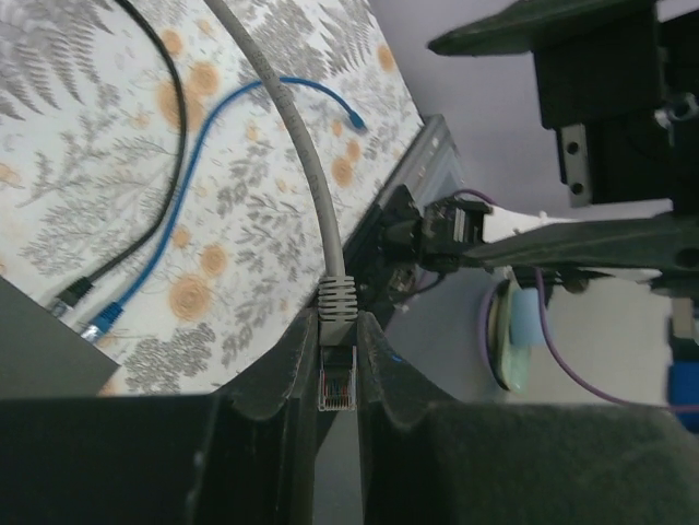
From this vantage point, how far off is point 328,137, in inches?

20.9 inches

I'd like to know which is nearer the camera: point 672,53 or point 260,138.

point 672,53

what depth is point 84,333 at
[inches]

12.4 inches

